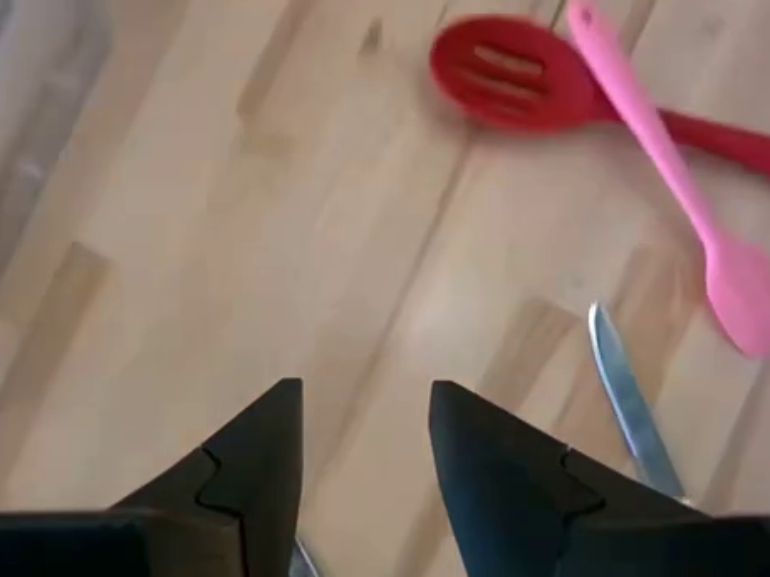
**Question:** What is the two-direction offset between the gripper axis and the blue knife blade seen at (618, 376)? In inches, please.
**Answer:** 5.6 inches to the right, 2.9 inches down

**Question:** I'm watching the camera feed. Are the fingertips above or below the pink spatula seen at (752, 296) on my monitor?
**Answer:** below

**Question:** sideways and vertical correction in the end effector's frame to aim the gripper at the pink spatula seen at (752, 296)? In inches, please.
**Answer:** 8.3 inches to the right, 1.3 inches down

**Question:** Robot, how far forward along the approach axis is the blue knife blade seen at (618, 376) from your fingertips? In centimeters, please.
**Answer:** 15.3 centimeters

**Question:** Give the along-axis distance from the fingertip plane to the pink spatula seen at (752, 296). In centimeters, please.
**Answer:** 16.5 centimeters

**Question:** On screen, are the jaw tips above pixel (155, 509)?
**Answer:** yes

